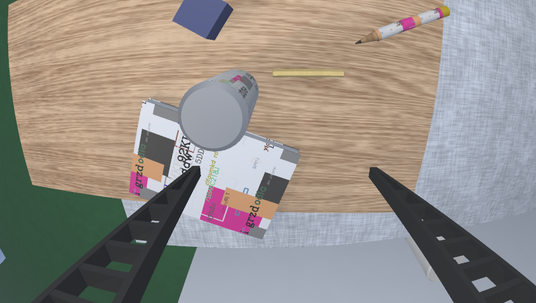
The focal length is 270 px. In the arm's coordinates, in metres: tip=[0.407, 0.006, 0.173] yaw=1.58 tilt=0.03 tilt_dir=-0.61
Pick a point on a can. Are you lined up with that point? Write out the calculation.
Can: pixel (219, 110)
Where the gripper would land: (279, 102)
Offset right in the image: about -0.046 m
Offset up in the image: about 0.019 m (measured in the arm's xy plane; from this camera angle, the point appears below the landing spot)
Image right, in the arm's axes = (cos(yaw), sin(yaw)) = (cos(1.58), sin(1.58)) = (-0.009, 1.000)
Image up, in the arm's axes = (-sin(yaw), cos(yaw)) = (-1.000, -0.009)
Move = offset right * image right + offset up * image up = -0.046 * (-0.009, 1.000) + 0.019 * (-1.000, -0.009) = (-0.019, -0.046) m
New position = tip + move = (0.407, 0.006) + (-0.019, -0.046) = (0.388, -0.040) m
Distance to move = sqrt((-0.019)^2 + (-0.046)^2) = 0.050 m
Lined up (within 0.02 m)? 0.050 >= 0.02, so no
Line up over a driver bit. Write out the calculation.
Driver bit: pixel (308, 72)
Where the gripper would land: (279, 102)
Offset right in the image: about 0.031 m
Offset up in the image: about 0.037 m
Image right, in the arm's axes = (cos(yaw), sin(yaw)) = (cos(1.58), sin(1.58)) = (-0.009, 1.000)
Image up, in the arm's axes = (-sin(yaw), cos(yaw)) = (-1.000, -0.009)
Move = offset right * image right + offset up * image up = 0.031 * (-0.009, 1.000) + 0.037 * (-1.000, -0.009) = (-0.037, 0.031) m
New position = tip + move = (0.407, 0.006) + (-0.037, 0.031) = (0.370, 0.037) m
Distance to move = sqrt((-0.037)^2 + 0.031^2) = 0.048 m
Lined up before moving (within 0.02 m)? 0.048 >= 0.02, so no
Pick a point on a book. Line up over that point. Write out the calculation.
Book: pixel (226, 178)
Where the gripper would land: (279, 102)
Offset right in the image: about -0.065 m
Offset up in the image: about -0.094 m
Image right, in the arm's axes = (cos(yaw), sin(yaw)) = (cos(1.58), sin(1.58)) = (-0.009, 1.000)
Image up, in the arm's axes = (-sin(yaw), cos(yaw)) = (-1.000, -0.009)
Move = offset right * image right + offset up * image up = -0.065 * (-0.009, 1.000) + (-0.094) * (-1.000, -0.009) = (0.095, -0.064) m
New position = tip + move = (0.407, 0.006) + (0.095, -0.064) = (0.502, -0.058) m
Distance to move = sqrt(0.095^2 + (-0.064)^2) = 0.115 m
Lined up before moving (within 0.02 m)? 0.115 >= 0.02, so no
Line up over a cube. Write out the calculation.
Cube: pixel (203, 16)
Where the gripper would land: (279, 102)
Offset right in the image: about -0.079 m
Offset up in the image: about 0.098 m
Image right, in the arm's axes = (cos(yaw), sin(yaw)) = (cos(1.58), sin(1.58)) = (-0.009, 1.000)
Image up, in the arm's axes = (-sin(yaw), cos(yaw)) = (-1.000, -0.009)
Move = offset right * image right + offset up * image up = -0.079 * (-0.009, 1.000) + 0.098 * (-1.000, -0.009) = (-0.097, -0.080) m
New position = tip + move = (0.407, 0.006) + (-0.097, -0.080) = (0.310, -0.074) m
Distance to move = sqrt((-0.097)^2 + (-0.080)^2) = 0.126 m
Lined up before moving (within 0.02 m)? 0.126 >= 0.02, so no
